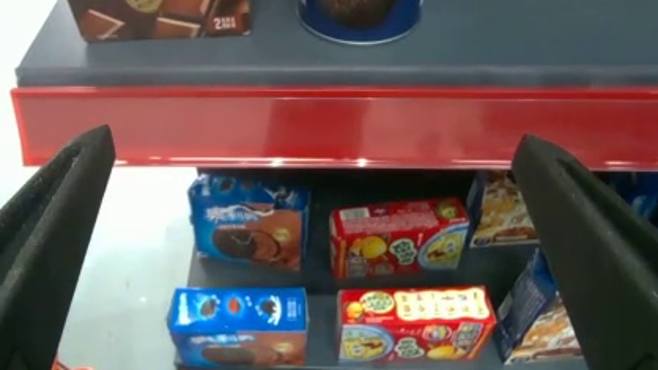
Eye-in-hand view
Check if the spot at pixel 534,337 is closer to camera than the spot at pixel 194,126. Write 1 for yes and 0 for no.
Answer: 0
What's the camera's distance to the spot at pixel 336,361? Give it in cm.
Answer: 52.4
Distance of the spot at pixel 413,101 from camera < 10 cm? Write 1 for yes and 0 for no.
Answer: 0
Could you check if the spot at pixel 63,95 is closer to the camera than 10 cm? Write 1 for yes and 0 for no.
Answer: 0
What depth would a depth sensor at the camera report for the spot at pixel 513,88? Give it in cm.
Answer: 24.0
